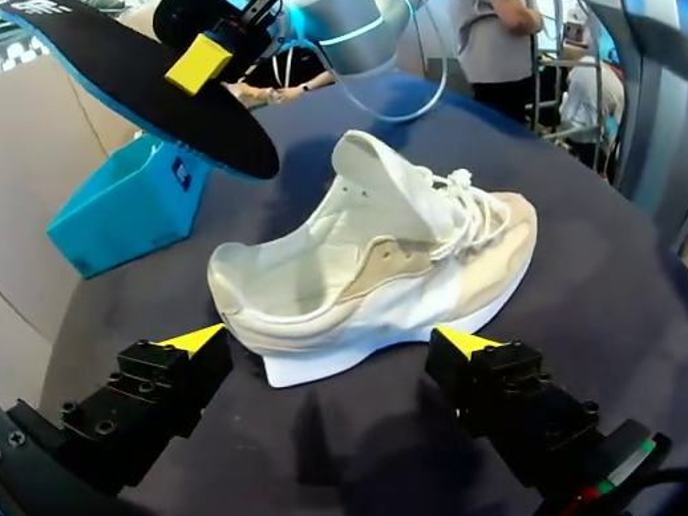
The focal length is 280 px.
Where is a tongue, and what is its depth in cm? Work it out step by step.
Pixel: (364, 160)
Edges: (337, 143), (452, 219)
Size in the image = sqrt((452 - 337)^2 + (219 - 143)^2) = 138 px
Real size: about 8.6 cm
Distance = focal length * real size / size in the image = 280 * 8.6 / 138 = 17.4 cm
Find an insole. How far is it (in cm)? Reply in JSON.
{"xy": [118, 64], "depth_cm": 8.8}
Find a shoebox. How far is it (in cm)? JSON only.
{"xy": [134, 209], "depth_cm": 35.9}
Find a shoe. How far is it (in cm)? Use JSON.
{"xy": [405, 249], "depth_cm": 15.6}
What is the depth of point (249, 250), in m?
0.198
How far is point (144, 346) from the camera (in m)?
0.067
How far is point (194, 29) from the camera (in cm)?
17.5
